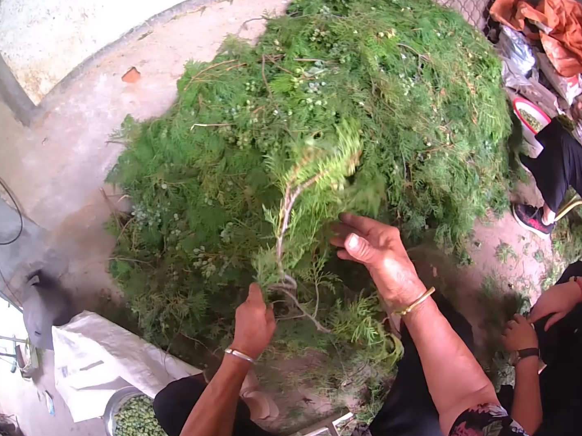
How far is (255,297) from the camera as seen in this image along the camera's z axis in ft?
1.378

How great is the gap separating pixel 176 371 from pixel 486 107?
1369 mm

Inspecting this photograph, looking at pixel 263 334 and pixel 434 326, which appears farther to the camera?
pixel 263 334

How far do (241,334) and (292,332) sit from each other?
0.362 metres

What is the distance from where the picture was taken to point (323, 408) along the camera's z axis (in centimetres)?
60.0

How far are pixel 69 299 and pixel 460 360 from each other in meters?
1.574

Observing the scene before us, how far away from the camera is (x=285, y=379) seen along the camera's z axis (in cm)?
66.4

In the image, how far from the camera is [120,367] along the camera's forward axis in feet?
1.872

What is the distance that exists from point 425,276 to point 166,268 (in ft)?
2.777

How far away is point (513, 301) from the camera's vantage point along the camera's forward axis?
0.608 meters

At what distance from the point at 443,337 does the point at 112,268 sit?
48.03 inches

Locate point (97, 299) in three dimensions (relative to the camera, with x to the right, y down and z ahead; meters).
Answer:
(-0.918, 0.391, 0.895)

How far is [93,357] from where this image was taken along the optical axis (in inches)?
22.89

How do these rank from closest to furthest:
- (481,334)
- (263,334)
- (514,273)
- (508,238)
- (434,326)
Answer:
(434,326)
(263,334)
(481,334)
(514,273)
(508,238)

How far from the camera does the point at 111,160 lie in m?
0.804

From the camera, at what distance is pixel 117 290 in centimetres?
90.5

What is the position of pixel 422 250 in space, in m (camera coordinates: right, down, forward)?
(0.391, 0.097, 0.677)

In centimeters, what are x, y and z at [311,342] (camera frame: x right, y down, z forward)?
(6.1, 36.9, 68.1)

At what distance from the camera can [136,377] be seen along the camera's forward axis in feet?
1.757

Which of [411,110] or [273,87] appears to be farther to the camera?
[273,87]

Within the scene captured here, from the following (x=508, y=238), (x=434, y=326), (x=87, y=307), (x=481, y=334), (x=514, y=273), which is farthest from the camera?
(x=87, y=307)

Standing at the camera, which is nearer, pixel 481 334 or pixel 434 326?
pixel 434 326

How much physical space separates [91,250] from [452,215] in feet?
4.848
